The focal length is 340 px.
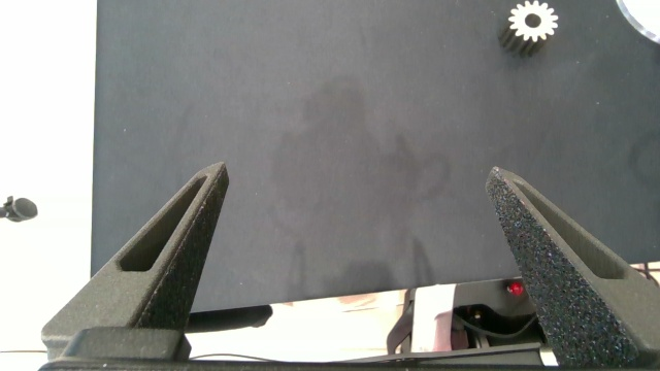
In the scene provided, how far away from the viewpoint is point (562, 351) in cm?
8.5

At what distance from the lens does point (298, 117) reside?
0.334 metres

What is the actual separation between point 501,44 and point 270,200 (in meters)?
0.275

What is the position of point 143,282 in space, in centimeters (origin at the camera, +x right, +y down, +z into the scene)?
(-4.0, 2.1, 7.2)

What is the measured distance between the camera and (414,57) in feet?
1.102

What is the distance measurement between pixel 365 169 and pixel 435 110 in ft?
0.294

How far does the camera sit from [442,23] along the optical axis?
34.0 cm

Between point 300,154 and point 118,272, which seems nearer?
point 118,272

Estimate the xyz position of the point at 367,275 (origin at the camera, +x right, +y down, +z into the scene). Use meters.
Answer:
(0.034, 0.082, 0.303)

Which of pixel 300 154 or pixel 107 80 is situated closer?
pixel 300 154

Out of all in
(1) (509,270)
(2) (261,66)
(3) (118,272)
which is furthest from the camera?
(2) (261,66)

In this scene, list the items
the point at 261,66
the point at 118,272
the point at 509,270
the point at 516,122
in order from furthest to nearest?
the point at 261,66, the point at 516,122, the point at 509,270, the point at 118,272

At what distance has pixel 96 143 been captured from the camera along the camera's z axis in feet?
1.127

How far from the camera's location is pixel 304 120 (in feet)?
1.091

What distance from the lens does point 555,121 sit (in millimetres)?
314

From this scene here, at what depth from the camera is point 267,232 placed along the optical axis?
1.037ft

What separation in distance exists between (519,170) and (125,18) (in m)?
0.442

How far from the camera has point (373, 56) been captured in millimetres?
339

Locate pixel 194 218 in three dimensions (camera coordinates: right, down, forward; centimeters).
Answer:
(-3.7, 0.9, 9.2)

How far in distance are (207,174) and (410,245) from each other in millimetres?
232

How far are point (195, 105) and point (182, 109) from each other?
0.015 metres

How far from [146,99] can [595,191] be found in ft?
1.462

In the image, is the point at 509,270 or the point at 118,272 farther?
the point at 509,270
